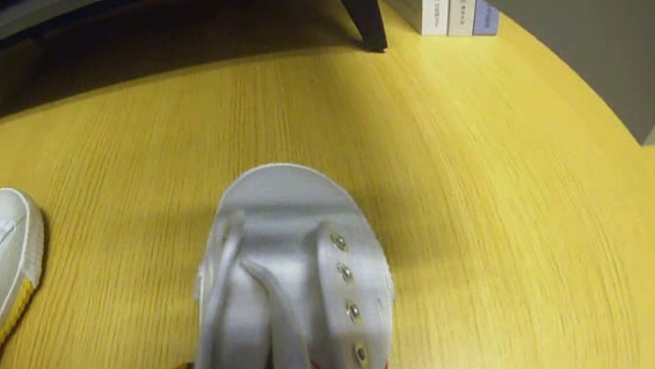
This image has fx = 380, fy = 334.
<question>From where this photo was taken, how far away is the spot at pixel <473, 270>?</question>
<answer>about 19.2 centimeters</answer>
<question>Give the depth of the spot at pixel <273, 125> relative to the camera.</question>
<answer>about 26.1 centimeters</answer>
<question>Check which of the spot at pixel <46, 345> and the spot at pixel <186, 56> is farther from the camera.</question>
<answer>the spot at pixel <186, 56></answer>
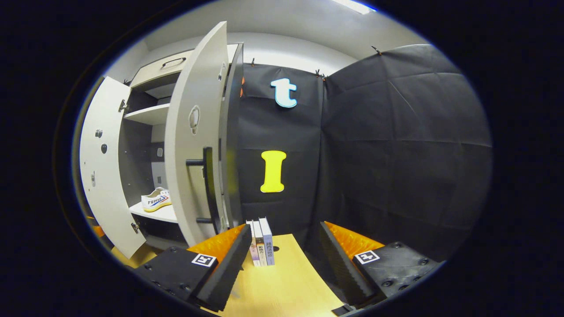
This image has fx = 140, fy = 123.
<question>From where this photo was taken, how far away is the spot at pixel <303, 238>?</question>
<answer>about 106.1 centimeters</answer>
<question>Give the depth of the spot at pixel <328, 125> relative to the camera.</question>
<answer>about 92.3 centimeters</answer>
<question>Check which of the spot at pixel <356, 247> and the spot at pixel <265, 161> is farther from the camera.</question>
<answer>the spot at pixel <265, 161></answer>
